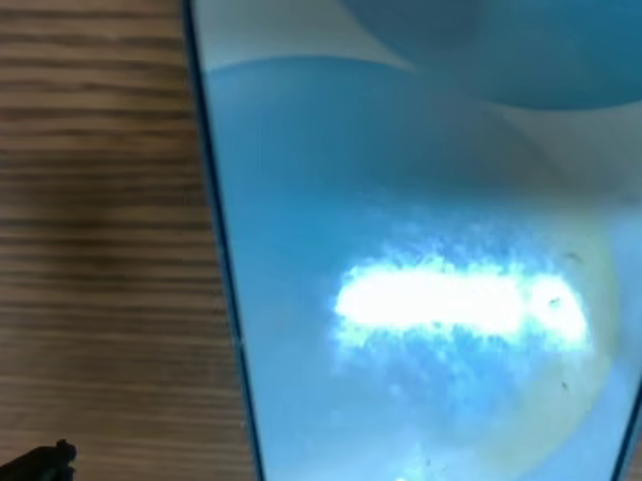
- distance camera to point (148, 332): 123 millimetres
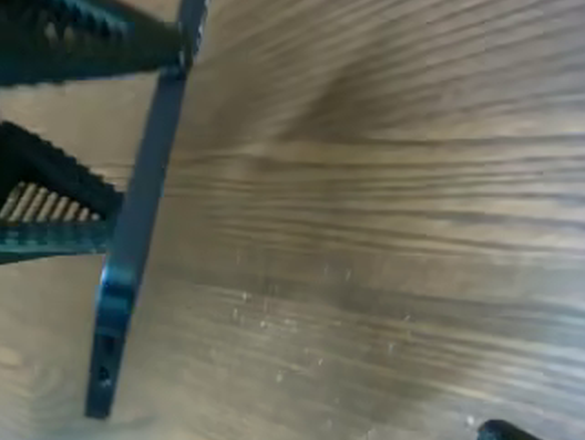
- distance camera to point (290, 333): 294 millimetres
